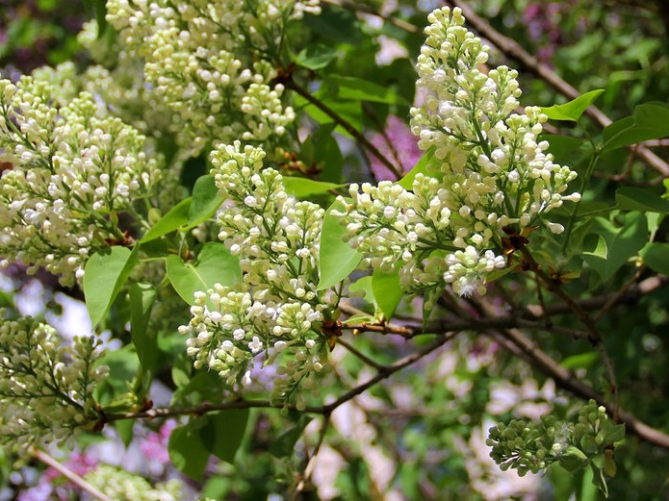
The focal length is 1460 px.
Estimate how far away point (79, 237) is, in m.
0.652
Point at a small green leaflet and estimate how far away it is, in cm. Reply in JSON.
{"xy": [656, 126], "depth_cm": 60.8}
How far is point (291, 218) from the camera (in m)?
0.594
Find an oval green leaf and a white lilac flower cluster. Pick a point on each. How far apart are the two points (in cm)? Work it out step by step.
Oval green leaf: at (335, 251), depth ≈ 58.4 cm
White lilac flower cluster: at (208, 15), depth ≈ 70.0 cm
Gap across the image ≈ 11.9 cm
Depth gap = 70.0 - 58.4 = 11.6 cm
Distance = √(gap across the image² + depth gap²) = √(11.9² + 11.6²) = 16.6 cm
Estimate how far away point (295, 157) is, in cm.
73.1
